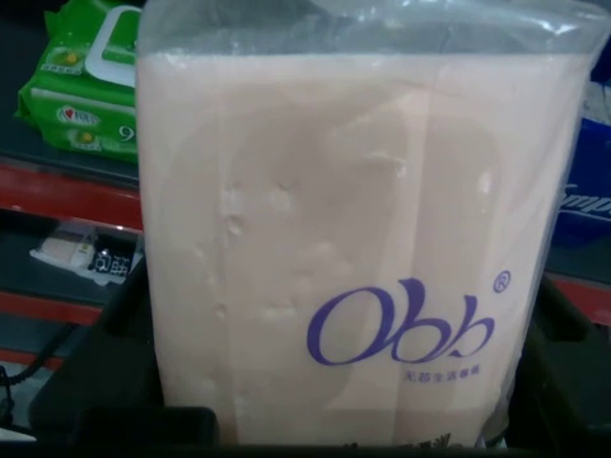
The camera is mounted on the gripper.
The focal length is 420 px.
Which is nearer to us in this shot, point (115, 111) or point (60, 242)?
point (115, 111)

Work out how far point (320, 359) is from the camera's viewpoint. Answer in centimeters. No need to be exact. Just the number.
7

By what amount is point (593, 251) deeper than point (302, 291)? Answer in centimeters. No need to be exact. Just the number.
36

